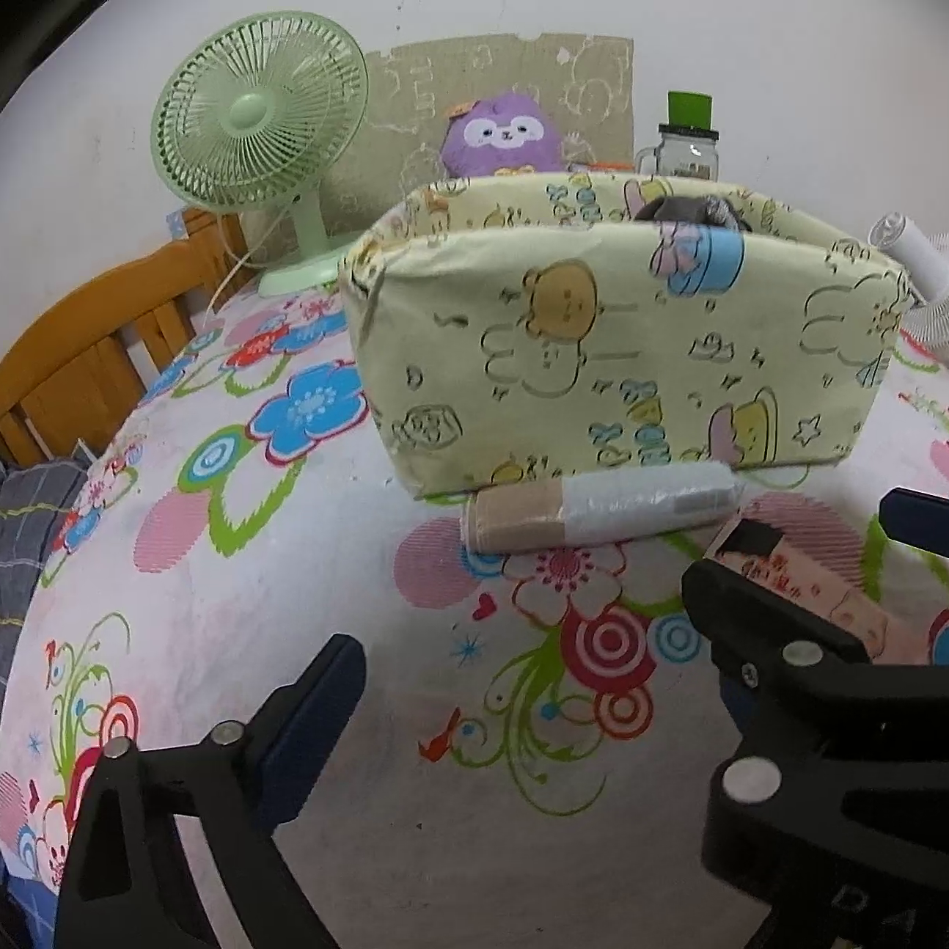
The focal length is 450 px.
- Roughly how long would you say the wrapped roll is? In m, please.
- It comes to about 0.096 m.
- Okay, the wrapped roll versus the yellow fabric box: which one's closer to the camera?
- The yellow fabric box is in front.
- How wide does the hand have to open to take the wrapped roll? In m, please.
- That'd be about 0.025 m.
